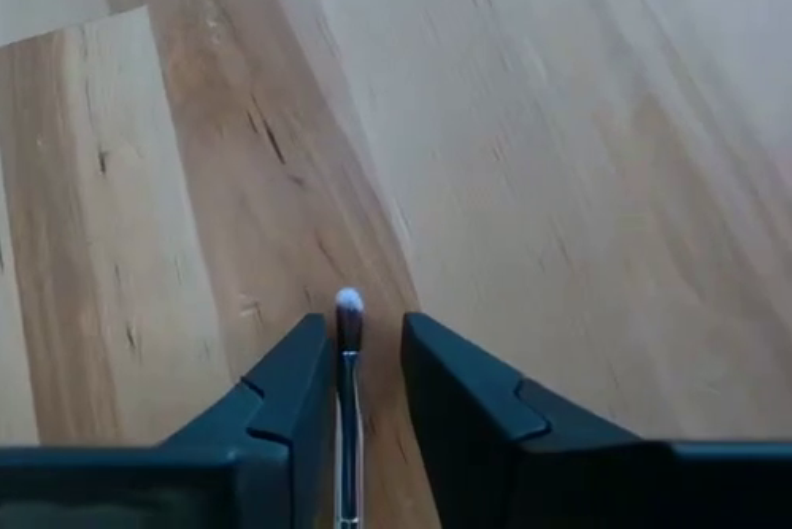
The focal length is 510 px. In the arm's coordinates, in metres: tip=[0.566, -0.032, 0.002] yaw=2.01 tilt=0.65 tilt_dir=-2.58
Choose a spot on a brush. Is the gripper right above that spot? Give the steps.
Brush: pixel (348, 299)
Where the gripper would land: (374, 331)
Gap right in the image ≈ -0.006 m
Gap up in the image ≈ 0.007 m
Image right, in the arm's axes = (cos(yaw), sin(yaw)) = (cos(2.01), sin(2.01)) = (-0.425, 0.905)
Image up, in the arm's axes = (-sin(yaw), cos(yaw)) = (-0.905, -0.425)
Move = gap right * image right + gap up * image up = -0.006 * (-0.425, 0.905) + 0.007 * (-0.905, -0.425) = (-0.004, -0.008) m
New position = tip + move = (0.566, -0.032) + (-0.004, -0.008) = (0.562, -0.040) m
Length of the move = sqrt((-0.004)^2 + (-0.008)^2) = 0.009 m
Lined up (within 0.02 m)? 0.009 < 0.02, so yes
